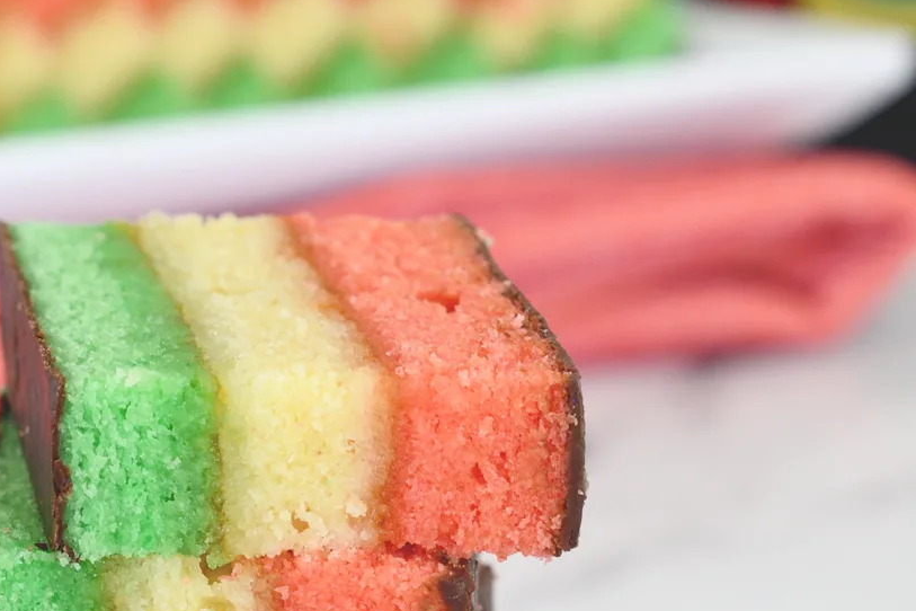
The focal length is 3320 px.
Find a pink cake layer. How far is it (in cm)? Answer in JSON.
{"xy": [458, 384], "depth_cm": 18.5}
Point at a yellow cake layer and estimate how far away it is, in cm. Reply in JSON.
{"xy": [278, 384], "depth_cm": 18.4}
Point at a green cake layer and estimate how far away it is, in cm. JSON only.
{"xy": [121, 395], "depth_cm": 18.2}
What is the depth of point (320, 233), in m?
0.207
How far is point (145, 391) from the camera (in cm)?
18.3
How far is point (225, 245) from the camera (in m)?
0.206
